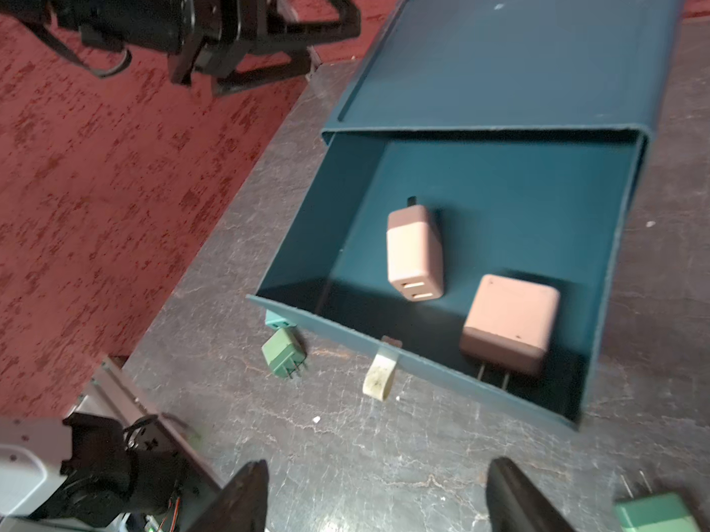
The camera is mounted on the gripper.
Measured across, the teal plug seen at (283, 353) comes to 2 inches.
